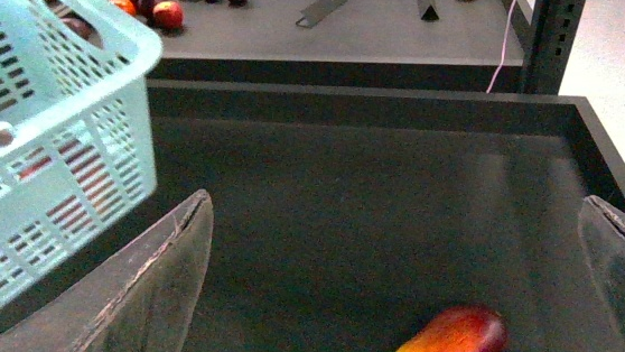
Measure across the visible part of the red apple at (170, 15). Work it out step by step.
True size ~ 7.1 cm
Endpoints: (154, 15), (183, 15)
Apparent size = 183 - 154 = 29 px
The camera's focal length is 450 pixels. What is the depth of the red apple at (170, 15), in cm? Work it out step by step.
Depth = focal length * true size / apparent size = 450 * 7.1 / 29 = 110.2 cm
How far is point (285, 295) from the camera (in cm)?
53.4
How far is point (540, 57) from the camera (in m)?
0.771
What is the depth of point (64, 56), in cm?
45.9
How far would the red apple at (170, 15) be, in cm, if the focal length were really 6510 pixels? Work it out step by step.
Depth = focal length * true size / apparent size = 6510 * 7.1 / 29 = 1593.8 cm
